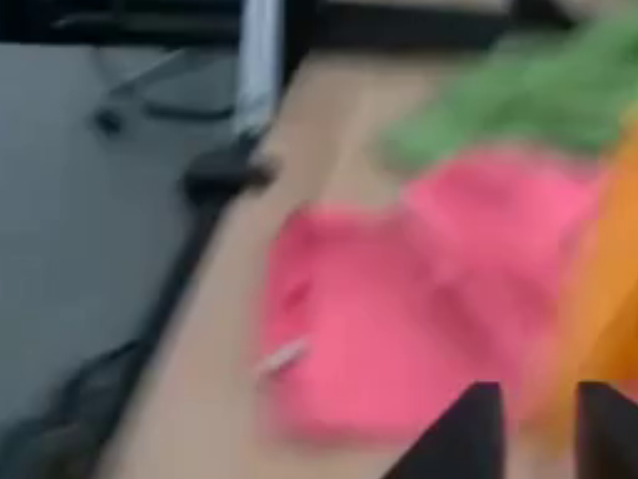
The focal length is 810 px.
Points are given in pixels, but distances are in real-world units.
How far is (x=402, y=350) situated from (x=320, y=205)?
140mm

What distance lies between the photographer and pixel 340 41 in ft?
2.187

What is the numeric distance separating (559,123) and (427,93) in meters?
0.124

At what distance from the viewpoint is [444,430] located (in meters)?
0.086

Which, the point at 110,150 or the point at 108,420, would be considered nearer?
the point at 108,420

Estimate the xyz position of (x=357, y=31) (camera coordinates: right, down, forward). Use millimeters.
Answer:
(34, -170, 674)

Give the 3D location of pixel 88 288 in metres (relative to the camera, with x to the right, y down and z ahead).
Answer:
(-0.427, 0.096, 1.650)

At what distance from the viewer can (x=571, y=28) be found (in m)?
0.621

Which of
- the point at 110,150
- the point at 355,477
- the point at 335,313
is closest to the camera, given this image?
the point at 355,477

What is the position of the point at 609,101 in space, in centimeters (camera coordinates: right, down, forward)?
(19.7, -9.5, 52.8)

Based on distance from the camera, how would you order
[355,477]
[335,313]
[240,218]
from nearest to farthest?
[355,477] → [335,313] → [240,218]

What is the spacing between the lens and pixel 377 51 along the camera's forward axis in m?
0.660

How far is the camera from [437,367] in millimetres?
411

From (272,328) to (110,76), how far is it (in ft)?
6.223

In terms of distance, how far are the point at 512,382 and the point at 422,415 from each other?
0.155 ft

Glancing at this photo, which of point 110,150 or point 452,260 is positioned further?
point 110,150

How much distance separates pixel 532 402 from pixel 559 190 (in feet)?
0.434

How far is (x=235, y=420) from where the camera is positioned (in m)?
0.411

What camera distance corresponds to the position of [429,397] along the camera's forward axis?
1.304 feet

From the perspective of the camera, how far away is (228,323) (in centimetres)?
46.1

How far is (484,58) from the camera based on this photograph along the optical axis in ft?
2.036

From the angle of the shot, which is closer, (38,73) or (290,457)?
(290,457)
